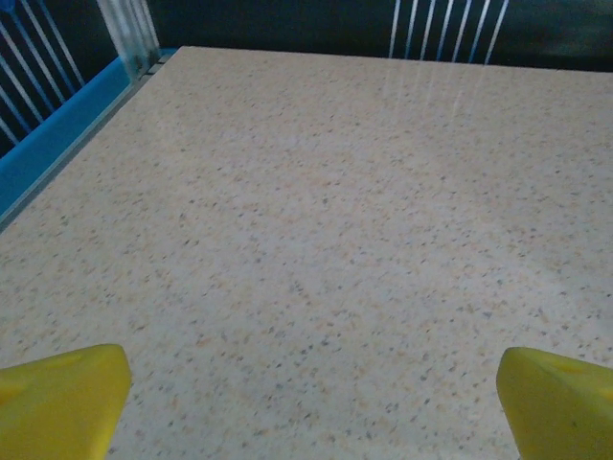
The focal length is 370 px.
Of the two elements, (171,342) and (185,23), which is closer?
(171,342)

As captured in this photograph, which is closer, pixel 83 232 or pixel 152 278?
pixel 152 278

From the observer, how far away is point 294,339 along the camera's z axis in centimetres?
20.5

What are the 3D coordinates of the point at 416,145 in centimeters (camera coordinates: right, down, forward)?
(9.4, -7.2, 31.9)

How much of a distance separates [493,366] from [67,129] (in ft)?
1.480

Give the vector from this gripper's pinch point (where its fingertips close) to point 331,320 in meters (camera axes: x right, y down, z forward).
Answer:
(0.013, 0.017, 0.119)

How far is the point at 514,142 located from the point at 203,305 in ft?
0.939

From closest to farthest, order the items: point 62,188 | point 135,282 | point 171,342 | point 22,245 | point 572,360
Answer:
point 572,360 → point 171,342 → point 135,282 → point 22,245 → point 62,188

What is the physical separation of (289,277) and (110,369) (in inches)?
5.91

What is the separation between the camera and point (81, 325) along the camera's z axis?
0.213 metres

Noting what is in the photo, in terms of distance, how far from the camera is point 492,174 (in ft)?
0.956

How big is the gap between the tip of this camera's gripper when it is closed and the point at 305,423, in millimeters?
101

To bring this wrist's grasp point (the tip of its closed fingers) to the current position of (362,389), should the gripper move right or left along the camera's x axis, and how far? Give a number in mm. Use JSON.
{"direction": "right", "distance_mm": 27}

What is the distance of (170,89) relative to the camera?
1.297 ft

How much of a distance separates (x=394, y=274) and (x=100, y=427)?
0.181 metres

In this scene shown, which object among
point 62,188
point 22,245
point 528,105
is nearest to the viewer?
point 22,245

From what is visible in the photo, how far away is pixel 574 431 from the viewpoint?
0.068m

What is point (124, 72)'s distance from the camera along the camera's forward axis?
0.473 meters

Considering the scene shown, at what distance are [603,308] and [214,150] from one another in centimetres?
29.6

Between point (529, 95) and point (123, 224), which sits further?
point (529, 95)

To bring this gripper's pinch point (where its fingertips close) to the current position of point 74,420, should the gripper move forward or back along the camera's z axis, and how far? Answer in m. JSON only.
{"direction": "back", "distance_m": 0.019}

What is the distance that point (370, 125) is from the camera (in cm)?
34.1

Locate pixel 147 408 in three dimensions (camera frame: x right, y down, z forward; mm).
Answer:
(-79, 88, 182)

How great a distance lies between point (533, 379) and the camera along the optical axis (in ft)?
0.259

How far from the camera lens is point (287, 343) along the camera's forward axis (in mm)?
203

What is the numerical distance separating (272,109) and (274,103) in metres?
0.010

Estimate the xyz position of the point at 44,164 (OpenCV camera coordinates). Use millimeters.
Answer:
(-266, -66, 374)
